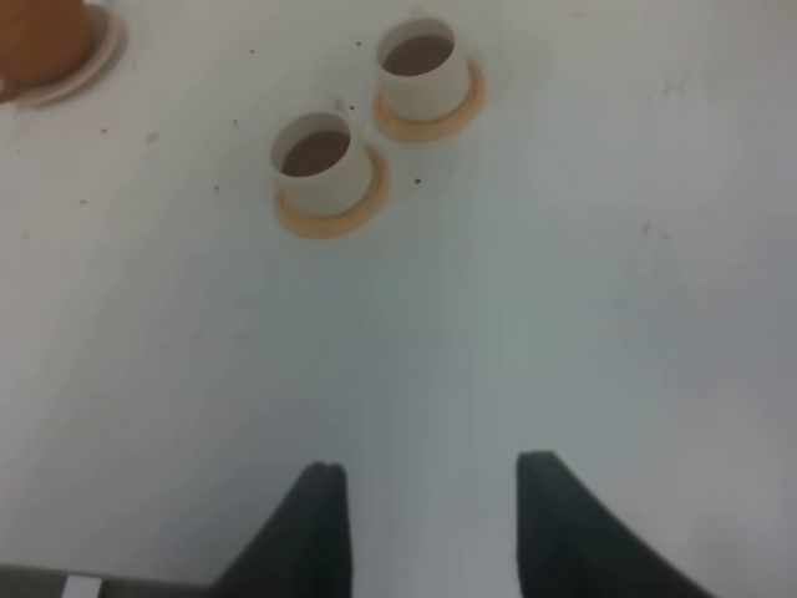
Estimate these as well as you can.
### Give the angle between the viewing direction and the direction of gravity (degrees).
around 36°

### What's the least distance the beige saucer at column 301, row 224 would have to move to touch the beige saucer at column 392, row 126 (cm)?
around 1.7 cm

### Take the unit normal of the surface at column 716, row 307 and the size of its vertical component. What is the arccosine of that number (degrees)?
around 0°

